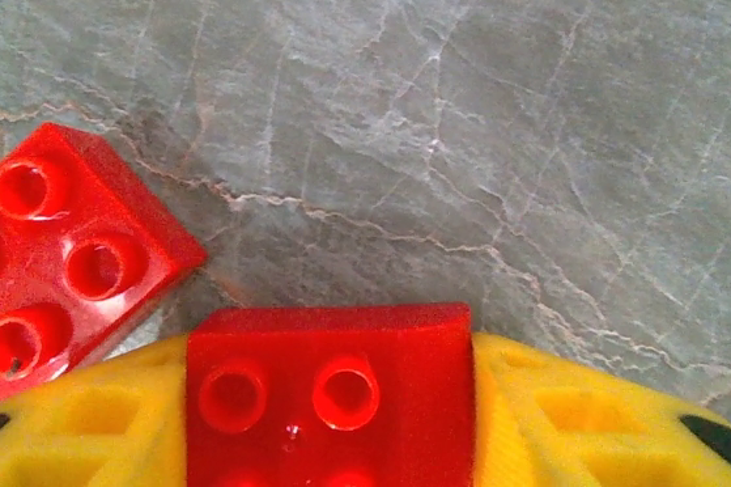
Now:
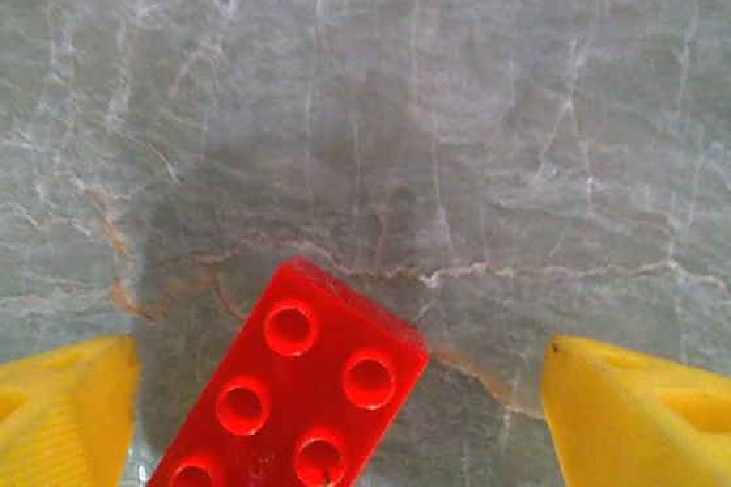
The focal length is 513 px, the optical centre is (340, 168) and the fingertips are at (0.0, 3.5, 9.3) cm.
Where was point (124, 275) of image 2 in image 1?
out of view
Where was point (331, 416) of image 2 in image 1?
[42, 299]
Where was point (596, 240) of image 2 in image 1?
[423, 206]
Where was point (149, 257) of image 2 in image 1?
out of view
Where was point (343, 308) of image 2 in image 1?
[93, 184]
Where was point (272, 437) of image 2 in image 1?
out of view
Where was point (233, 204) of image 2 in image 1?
[45, 63]
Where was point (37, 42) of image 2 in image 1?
out of view
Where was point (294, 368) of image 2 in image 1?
[16, 234]
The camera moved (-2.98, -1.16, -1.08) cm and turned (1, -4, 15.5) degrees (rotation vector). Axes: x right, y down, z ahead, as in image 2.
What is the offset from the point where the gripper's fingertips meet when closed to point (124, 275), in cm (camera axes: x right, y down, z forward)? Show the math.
Match in image 1: out of view, so can't triangulate
Estimated depth ≈ 11.4 cm
Right of the camera = (x − centre x) × depth / focal length = (124 − 340) × 11.4 / 513 = -4.8 cm
Down from the camera = (y − centre y) × depth / focal length = (275 − 168) × 11.4 / 513 = 2.4 cm
From the fingertips = (right, down, depth) − fingertips = (-4.8, 2.4, 11.4) − (0.0, 3.5, 9.3) = (-4.8, -1.1, 2.1) cm
Between the fingers? no
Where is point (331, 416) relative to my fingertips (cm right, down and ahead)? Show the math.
Match in image 1: (42, 299)
Lens distortion: small
With the camera's turn undone = (42, 299) rotated by (-1, 4, -15.5) degrees = (131, 372)
Shift in x = 131 − 331 = -200 px
Pixels from centre = 131 − 340 = -209 px
Depth = (focal length × move right − pixels from centre × move ahead) / shift = (513 × (-2.98) − (-209) × (-1.08)) / (-200) = (-1528.74 − 225.72) / (-200) = -1754.46 / (-200) = 8.8 cm
Right of the camera = (x − centre x) × depth / focal length = (331 − 340) × 8.8 / 513 = -0.2 cm
Down from the camera = (y − centre y) × depth / focal length = (416 − 168) × 8.8 / 513 = 4.3 cm
From the fingertips = (right, down, depth) − fingertips = (-0.2, 4.3, 8.8) − (0.0, 3.5, 9.3) = (-0.2, 0.8, -0.5) cm
Between the fingers? yes
